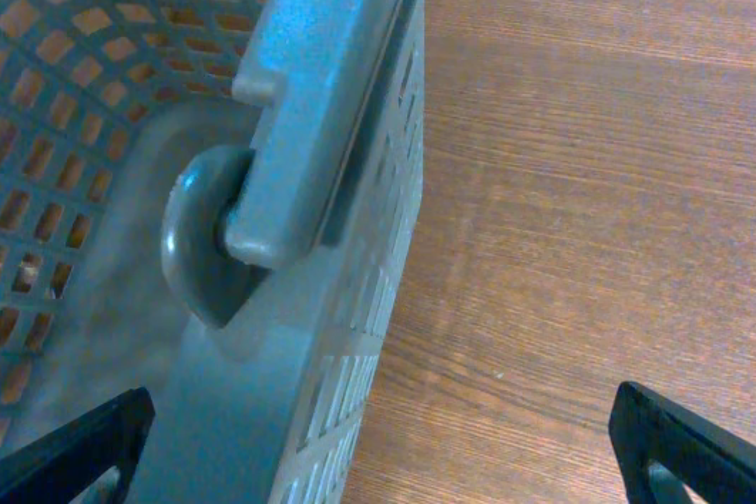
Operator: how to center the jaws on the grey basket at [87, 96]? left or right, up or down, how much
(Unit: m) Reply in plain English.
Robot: 0.205 m to the left and 0.028 m up, then it's aligned.
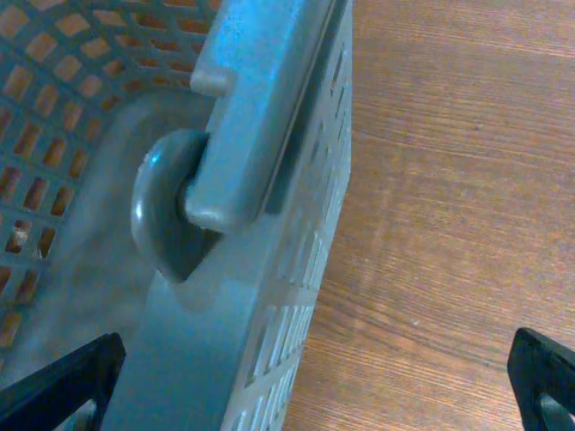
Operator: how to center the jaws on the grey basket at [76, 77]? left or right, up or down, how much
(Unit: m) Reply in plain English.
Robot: 0.203 m to the left and 0.036 m up, then it's aligned.
